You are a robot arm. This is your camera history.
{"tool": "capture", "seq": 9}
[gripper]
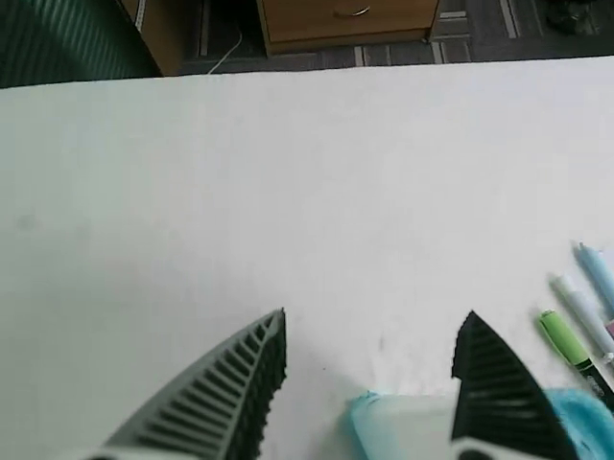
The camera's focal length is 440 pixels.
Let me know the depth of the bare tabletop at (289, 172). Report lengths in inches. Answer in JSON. {"estimate_in": 13.4}
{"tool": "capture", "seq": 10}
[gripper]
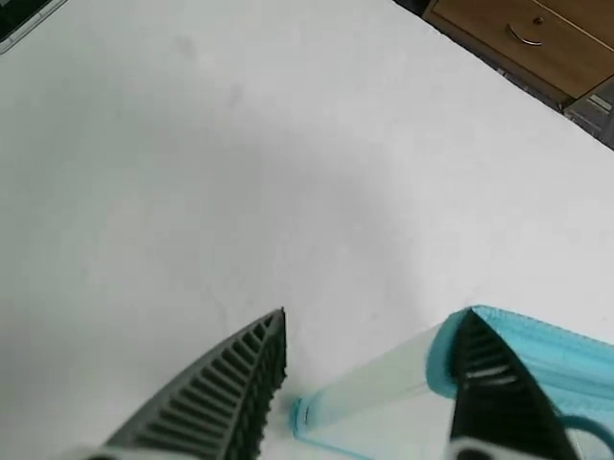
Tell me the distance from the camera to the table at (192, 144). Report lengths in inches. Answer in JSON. {"estimate_in": 14.4}
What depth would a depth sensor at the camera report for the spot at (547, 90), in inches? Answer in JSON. {"estimate_in": 52.2}
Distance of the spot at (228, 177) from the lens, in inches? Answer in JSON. {"estimate_in": 14.4}
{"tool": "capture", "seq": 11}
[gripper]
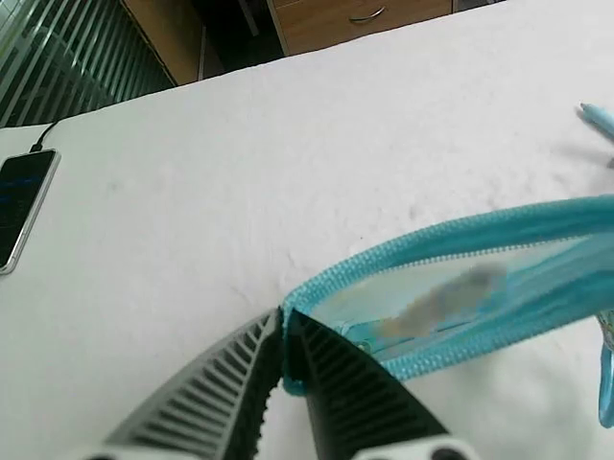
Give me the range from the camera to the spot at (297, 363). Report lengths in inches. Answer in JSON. {"estimate_in": 4.6}
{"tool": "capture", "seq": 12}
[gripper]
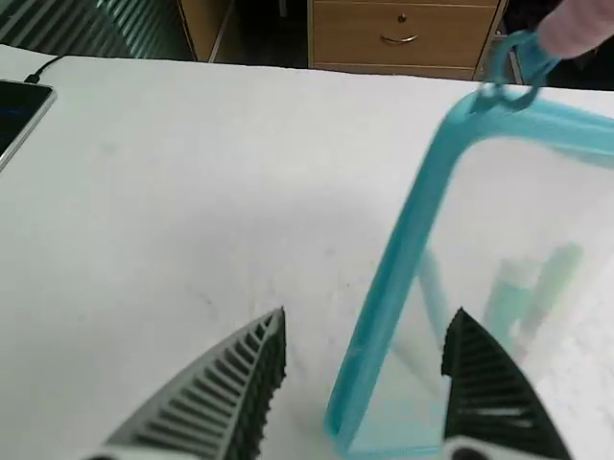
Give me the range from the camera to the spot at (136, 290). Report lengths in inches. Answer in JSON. {"estimate_in": 12.8}
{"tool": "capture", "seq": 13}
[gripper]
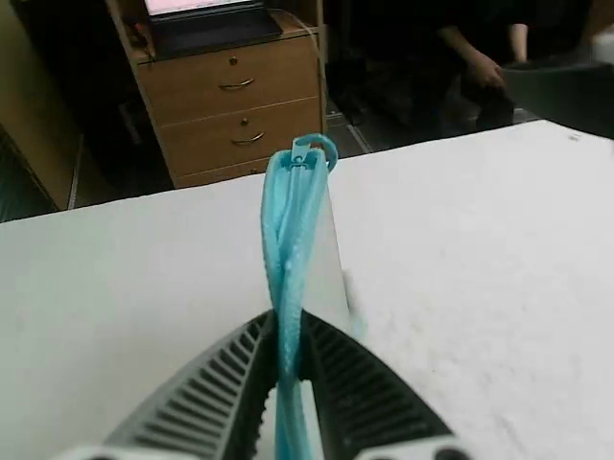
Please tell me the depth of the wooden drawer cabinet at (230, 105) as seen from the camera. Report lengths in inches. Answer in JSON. {"estimate_in": 48.6}
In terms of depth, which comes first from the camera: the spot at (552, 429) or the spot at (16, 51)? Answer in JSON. {"estimate": "spot at (552, 429)"}
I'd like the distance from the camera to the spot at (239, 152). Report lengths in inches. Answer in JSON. {"estimate_in": 52.9}
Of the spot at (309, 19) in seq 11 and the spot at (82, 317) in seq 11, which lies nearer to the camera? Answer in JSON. {"estimate": "spot at (82, 317) in seq 11"}
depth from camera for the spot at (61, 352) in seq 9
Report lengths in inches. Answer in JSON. {"estimate_in": 12.5}
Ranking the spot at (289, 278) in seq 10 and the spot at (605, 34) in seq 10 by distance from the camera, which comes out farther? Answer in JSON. {"estimate": "spot at (605, 34) in seq 10"}
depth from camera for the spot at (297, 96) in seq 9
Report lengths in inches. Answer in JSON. {"estimate_in": 13.9}
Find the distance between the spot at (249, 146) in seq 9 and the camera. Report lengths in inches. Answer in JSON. {"estimate_in": 13.6}
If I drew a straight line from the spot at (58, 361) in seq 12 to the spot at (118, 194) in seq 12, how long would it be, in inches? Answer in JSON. {"estimate_in": 5.3}
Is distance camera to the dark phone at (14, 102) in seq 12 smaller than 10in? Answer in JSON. {"estimate": false}
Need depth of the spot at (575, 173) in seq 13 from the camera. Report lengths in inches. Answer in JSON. {"estimate_in": 19.2}
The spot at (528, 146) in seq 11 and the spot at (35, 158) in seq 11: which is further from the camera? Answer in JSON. {"estimate": "spot at (35, 158) in seq 11"}
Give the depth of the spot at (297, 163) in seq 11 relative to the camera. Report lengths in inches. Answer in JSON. {"estimate_in": 17.1}
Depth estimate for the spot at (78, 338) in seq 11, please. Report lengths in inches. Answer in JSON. {"estimate_in": 15.4}
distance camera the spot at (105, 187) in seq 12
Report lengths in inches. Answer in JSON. {"estimate_in": 14.4}
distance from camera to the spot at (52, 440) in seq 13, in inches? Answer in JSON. {"estimate_in": 13.0}
